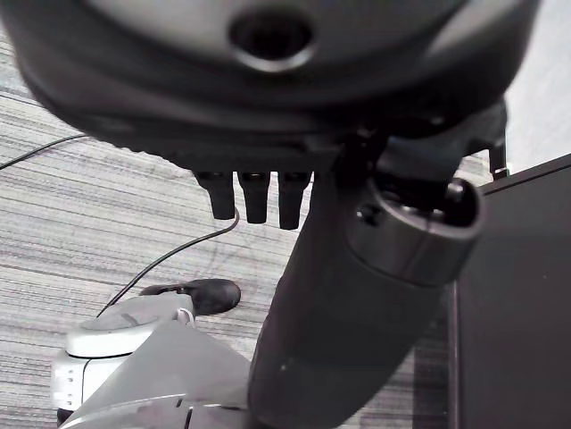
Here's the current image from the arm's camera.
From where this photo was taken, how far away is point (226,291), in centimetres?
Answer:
52.3 centimetres.
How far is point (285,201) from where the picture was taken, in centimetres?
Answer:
14.4 centimetres.
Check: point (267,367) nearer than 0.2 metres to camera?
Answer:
Yes.
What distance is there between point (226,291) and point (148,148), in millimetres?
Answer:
493 millimetres.
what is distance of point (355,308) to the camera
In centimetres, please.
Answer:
7.0 centimetres.
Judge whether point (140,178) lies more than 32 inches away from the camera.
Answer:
No.
